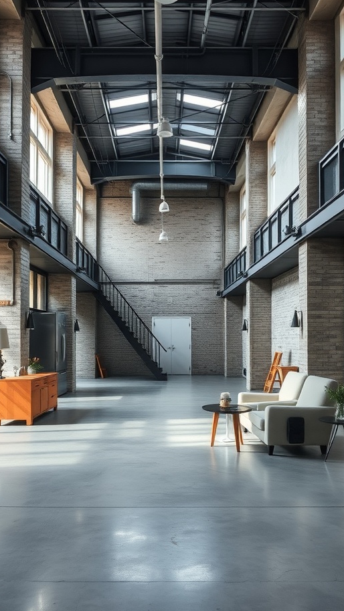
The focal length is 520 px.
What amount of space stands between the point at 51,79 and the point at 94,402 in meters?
7.34

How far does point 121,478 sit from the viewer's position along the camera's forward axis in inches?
221

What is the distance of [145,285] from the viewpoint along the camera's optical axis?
72.7 feet

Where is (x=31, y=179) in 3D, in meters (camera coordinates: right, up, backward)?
(-3.48, 3.13, -13.07)

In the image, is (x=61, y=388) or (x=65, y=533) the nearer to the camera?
(x=65, y=533)

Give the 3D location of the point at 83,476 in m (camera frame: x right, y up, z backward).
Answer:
(-0.98, -1.89, -5.75)

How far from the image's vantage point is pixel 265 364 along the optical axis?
1616 cm

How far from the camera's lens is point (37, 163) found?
44.2ft

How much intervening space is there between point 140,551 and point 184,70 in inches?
407

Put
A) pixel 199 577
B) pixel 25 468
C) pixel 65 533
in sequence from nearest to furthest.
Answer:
pixel 199 577 < pixel 65 533 < pixel 25 468

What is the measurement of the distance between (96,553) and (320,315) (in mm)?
7279

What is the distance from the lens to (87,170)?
19081mm

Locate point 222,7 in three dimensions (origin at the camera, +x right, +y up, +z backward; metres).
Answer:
(0.96, 5.66, -10.12)

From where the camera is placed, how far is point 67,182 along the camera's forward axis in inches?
598

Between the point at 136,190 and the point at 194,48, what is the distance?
34.3 feet

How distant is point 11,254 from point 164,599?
837cm

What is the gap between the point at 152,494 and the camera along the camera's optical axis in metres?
5.05

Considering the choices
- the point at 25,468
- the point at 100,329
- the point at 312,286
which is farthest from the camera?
the point at 100,329

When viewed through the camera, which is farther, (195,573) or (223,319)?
(223,319)

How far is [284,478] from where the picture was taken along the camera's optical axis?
222 inches

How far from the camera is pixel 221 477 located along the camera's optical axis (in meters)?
5.65

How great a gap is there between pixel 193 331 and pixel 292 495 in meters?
17.1

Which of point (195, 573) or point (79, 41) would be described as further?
point (79, 41)
